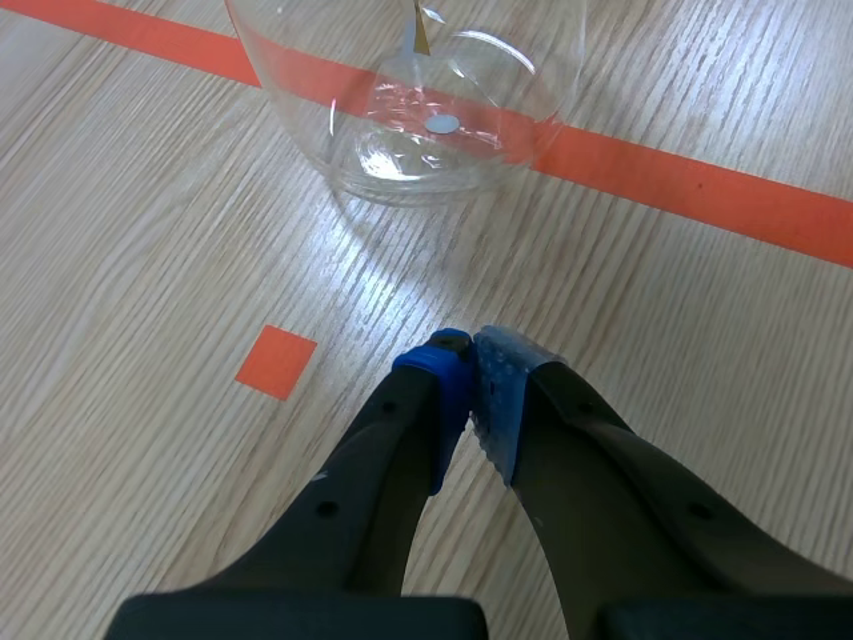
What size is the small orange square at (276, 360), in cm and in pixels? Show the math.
Physical size ≈ 2.0 cm
Endpoints: (260, 391), (291, 333)
Apparent size = √((291 - 260)² + (391 - 333)²) = 66 px
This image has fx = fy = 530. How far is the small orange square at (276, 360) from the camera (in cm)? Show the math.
Distance = focal length · physical size / apparent size = 530 · 2.0 / 66 = 16.1 cm
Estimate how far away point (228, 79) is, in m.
0.210
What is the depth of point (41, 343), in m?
0.181
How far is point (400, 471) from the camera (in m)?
0.080
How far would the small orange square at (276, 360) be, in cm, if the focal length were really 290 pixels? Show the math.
Distance = focal length · physical size / apparent size = 290 · 2.0 / 66 = 8.8 cm
